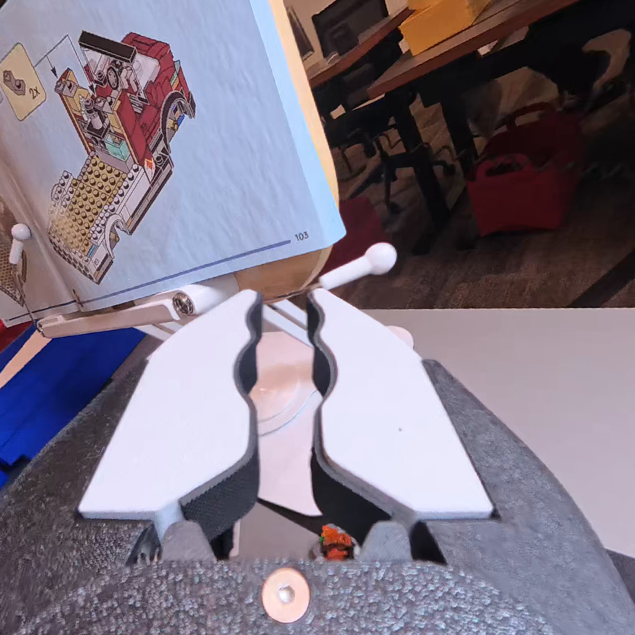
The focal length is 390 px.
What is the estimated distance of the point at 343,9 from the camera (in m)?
2.218

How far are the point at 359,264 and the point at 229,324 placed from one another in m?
0.063

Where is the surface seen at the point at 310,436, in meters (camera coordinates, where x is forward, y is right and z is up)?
(0.290, -0.007, -0.087)

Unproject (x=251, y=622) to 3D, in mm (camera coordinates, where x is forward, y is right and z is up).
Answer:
(47, -8, -37)

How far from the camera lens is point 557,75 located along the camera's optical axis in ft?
5.361

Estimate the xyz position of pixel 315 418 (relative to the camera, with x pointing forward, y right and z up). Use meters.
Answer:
(0.081, -0.001, -0.020)

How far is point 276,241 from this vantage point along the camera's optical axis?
14.0 centimetres

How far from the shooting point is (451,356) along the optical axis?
29.0cm

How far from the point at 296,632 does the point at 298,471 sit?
0.235 m

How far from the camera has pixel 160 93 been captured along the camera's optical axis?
137mm

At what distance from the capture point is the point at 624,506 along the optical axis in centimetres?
18.1

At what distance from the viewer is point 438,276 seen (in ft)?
5.453

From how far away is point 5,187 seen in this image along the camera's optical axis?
221 millimetres

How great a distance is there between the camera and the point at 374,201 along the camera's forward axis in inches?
101.54
